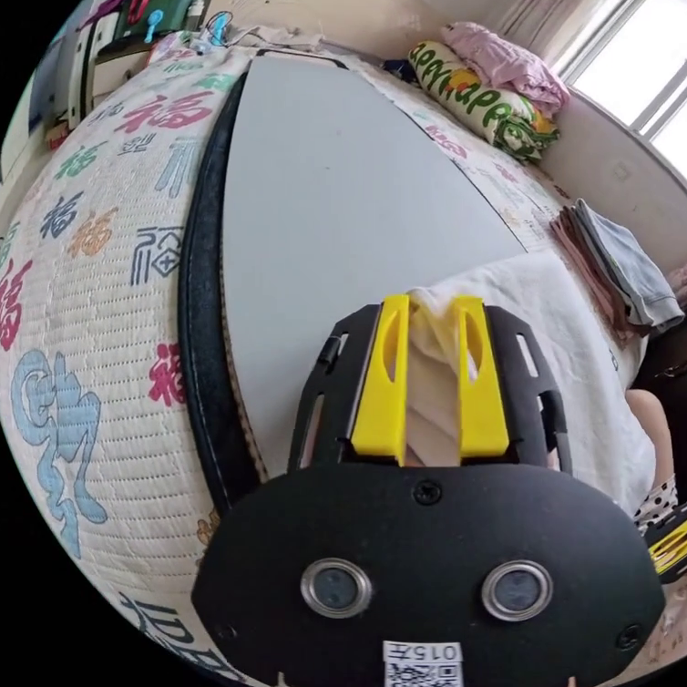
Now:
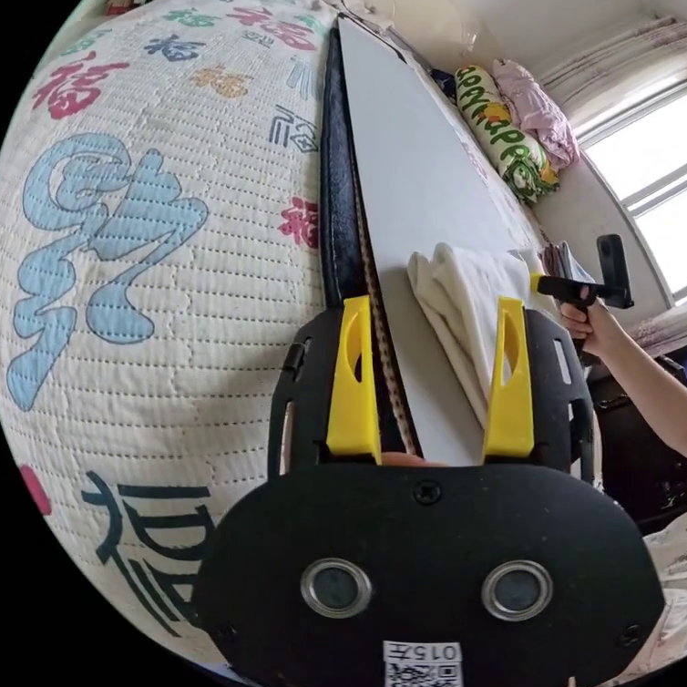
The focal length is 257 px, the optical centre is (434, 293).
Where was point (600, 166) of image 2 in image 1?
[595, 96]
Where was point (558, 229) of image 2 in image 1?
[574, 178]
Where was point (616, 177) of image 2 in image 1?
[615, 103]
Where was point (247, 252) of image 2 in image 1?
[131, 435]
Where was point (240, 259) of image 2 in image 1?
[128, 443]
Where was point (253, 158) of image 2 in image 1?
[120, 317]
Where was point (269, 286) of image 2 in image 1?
[155, 463]
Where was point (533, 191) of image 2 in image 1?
[533, 148]
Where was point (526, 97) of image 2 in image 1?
[486, 51]
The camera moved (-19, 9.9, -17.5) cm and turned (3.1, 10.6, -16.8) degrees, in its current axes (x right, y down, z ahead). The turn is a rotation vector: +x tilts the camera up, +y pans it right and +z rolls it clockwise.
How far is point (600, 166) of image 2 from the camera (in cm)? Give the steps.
Same point in image 1: (595, 96)
Lens distortion: too large to triangulate
Depth by eye ≈ 264.1 cm
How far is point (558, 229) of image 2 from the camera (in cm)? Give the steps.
Same point in image 1: (574, 178)
Lens distortion: too large to triangulate
Depth by eye ≈ 265.5 cm
